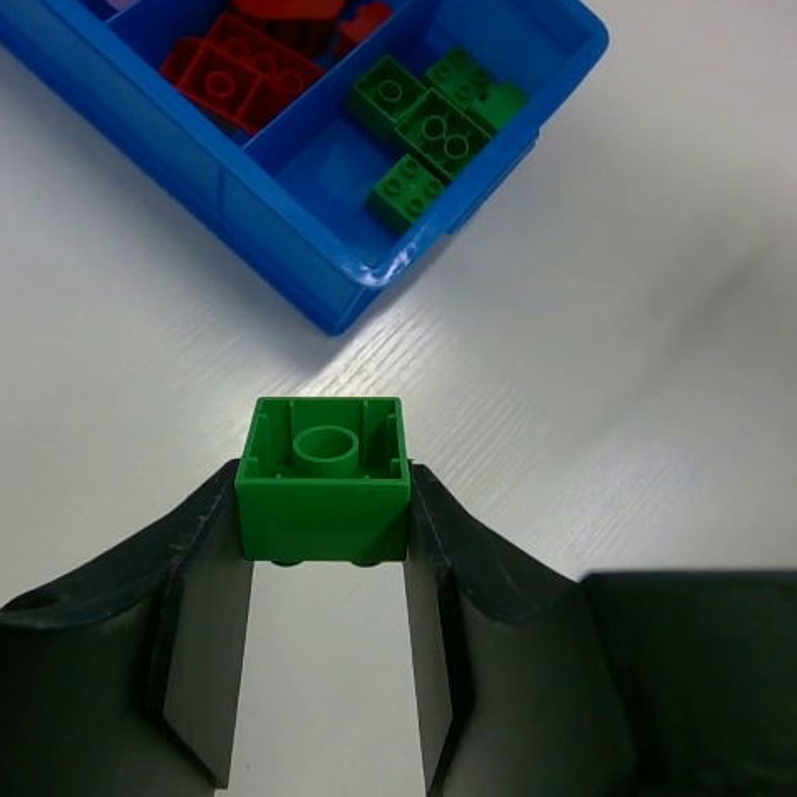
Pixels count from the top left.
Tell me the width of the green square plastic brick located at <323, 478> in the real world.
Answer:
~0.033m
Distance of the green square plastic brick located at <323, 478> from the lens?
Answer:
~0.132m
